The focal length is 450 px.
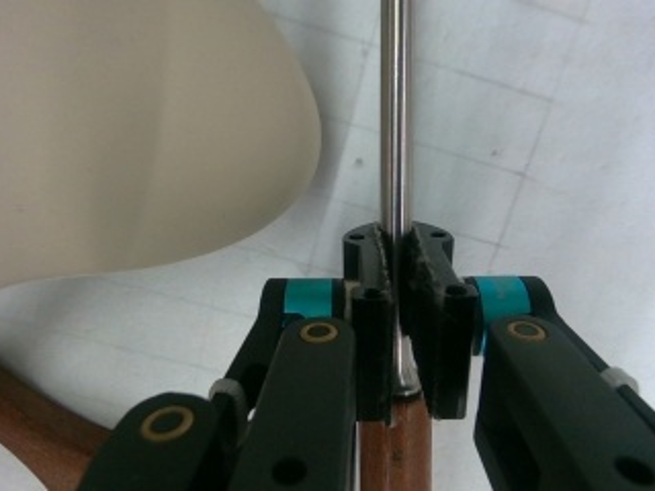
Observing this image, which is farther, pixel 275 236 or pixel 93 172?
pixel 275 236

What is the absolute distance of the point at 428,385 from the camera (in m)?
0.076

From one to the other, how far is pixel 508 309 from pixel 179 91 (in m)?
0.064

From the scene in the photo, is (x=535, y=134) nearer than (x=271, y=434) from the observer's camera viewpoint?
No

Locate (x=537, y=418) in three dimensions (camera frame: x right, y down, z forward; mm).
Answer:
(25, 21, 52)

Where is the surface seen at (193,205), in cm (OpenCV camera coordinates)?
(-2.3, -0.7, 7.9)

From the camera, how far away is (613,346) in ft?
0.417

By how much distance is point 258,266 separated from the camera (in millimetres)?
125

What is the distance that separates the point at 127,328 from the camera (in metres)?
0.132

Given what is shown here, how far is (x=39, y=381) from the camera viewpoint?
138mm

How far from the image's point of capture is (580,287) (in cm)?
12.2

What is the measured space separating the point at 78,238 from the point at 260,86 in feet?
0.131

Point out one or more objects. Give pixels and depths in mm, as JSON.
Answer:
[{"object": "cream ladle", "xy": [99, 131], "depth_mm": 68}, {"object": "thin shaft", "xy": [389, 123], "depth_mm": 101}]

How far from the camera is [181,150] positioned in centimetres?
7.3

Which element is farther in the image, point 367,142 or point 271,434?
point 367,142

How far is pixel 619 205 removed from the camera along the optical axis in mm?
116

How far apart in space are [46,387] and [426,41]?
147 mm

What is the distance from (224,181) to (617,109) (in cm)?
9.9
